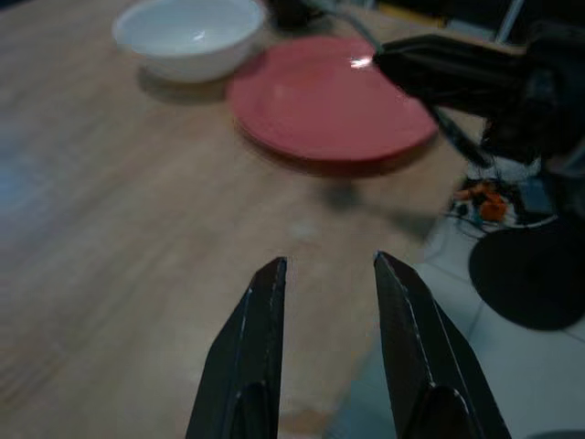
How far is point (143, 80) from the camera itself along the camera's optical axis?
409 millimetres

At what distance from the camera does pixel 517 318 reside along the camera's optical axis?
94.8cm

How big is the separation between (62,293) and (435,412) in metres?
0.247

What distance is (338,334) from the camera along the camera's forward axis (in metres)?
0.225

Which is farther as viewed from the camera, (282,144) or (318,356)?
(282,144)

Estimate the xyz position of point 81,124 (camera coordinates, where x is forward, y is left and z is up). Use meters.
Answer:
(0.362, 0.209, 0.092)

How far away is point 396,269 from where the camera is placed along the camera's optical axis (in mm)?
94

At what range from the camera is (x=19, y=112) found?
1.246ft

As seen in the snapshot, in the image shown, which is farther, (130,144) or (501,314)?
(501,314)

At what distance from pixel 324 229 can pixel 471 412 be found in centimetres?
21.6

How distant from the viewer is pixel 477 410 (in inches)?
2.40

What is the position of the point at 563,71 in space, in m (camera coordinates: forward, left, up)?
(0.178, -0.126, 0.070)

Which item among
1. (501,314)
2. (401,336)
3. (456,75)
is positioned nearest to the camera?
(401,336)

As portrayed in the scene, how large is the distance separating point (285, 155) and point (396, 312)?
248 mm

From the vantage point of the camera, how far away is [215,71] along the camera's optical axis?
1.296 ft

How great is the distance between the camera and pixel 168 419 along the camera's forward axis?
0.194 meters

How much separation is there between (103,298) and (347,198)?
185mm

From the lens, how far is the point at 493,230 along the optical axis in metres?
1.109

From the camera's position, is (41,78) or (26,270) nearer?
(26,270)

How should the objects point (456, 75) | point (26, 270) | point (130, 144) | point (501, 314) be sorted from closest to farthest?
point (456, 75) → point (26, 270) → point (130, 144) → point (501, 314)

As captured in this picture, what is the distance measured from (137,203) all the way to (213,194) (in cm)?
5.9

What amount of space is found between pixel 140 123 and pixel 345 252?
238 millimetres

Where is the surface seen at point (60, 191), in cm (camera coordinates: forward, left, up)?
(30.1, 19.1, 2.3)
